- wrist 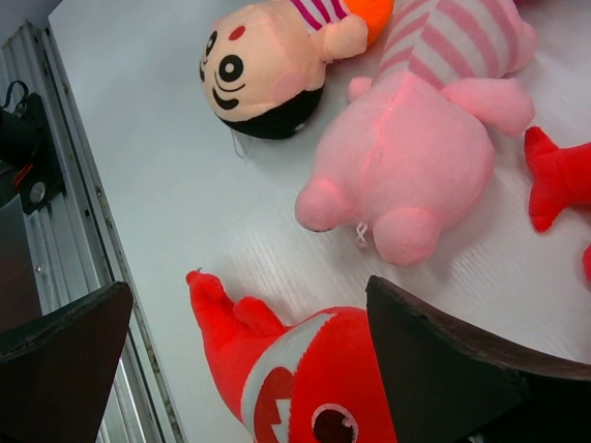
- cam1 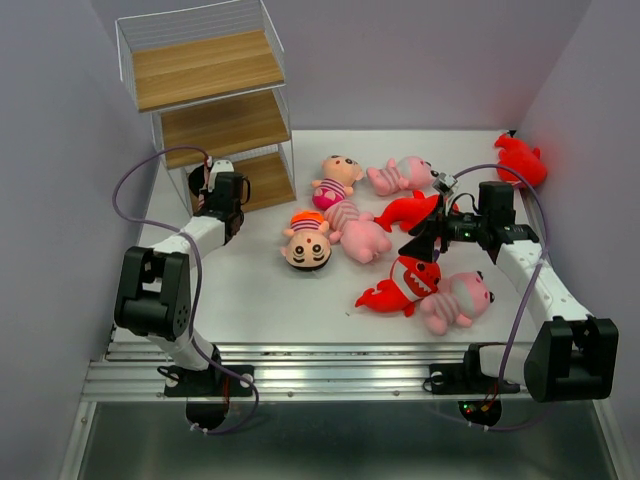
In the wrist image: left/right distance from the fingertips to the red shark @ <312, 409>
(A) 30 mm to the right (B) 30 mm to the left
A
